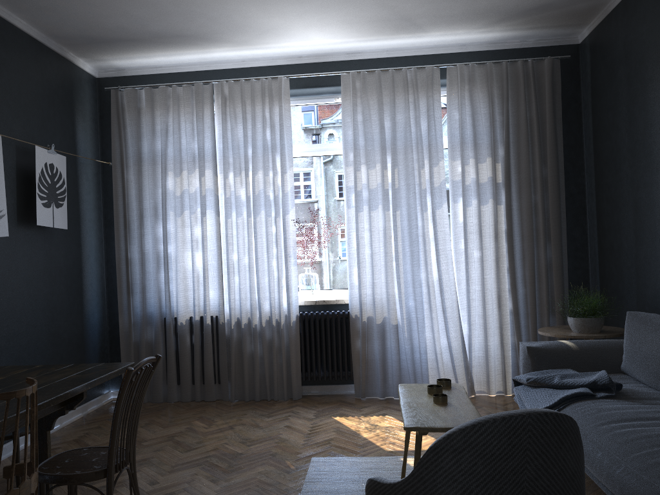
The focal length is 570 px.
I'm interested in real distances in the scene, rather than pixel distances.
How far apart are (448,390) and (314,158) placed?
121 inches

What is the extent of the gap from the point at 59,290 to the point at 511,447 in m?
4.03

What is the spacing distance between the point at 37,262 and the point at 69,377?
6.57ft

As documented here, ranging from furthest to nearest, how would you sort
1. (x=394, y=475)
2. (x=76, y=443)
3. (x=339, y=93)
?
(x=339, y=93) > (x=76, y=443) > (x=394, y=475)

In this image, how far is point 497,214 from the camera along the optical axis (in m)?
4.74

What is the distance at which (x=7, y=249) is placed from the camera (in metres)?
3.86

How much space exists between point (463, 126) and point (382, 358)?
2.06m

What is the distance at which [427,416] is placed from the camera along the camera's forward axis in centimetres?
231

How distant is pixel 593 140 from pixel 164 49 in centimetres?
363

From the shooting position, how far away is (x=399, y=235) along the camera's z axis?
4798 millimetres

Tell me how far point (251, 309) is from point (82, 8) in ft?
8.49

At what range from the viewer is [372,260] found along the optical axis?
483cm

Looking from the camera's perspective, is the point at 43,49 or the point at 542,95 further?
the point at 542,95

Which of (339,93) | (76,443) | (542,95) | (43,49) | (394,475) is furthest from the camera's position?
(339,93)

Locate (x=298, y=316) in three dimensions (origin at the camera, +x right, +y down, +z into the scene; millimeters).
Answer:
(-270, 520, 4938)

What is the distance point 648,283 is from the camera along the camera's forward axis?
3.86 meters

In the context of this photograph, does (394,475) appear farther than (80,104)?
No

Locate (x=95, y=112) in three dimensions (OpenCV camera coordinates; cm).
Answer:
(-213, -131, 518)

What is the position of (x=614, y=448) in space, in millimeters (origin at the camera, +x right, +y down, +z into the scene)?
(1160, 784, 2331)

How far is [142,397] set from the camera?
248cm

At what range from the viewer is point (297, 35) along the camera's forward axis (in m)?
4.59

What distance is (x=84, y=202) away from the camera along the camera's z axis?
491 cm
